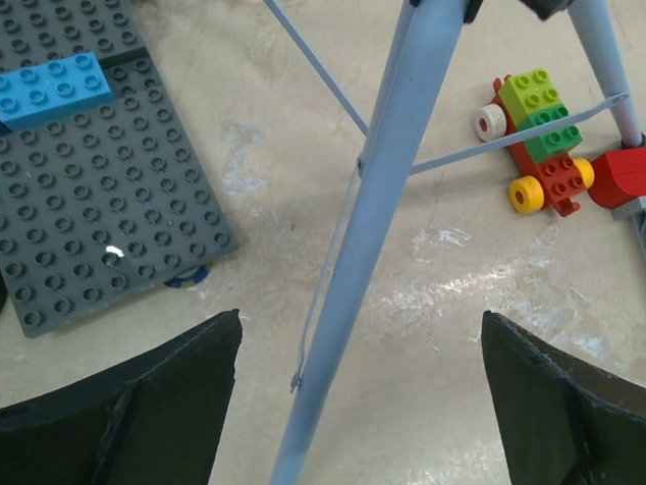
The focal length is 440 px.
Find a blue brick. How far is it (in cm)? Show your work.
Location: (42, 92)
Edge pixels: (42, 64), (56, 118)
Apparent span = sqrt((56 - 42)^2 + (118 - 64)^2) = 56 px
True span: about 3.7 cm
Distance from the camera = focal length * true span / apparent span = 440 * 3.7 / 56 = 29.1 cm
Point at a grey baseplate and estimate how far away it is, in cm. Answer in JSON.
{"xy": [102, 214], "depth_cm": 27.0}
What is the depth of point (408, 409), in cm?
29.4
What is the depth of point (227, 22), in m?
0.340
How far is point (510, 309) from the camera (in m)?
0.323
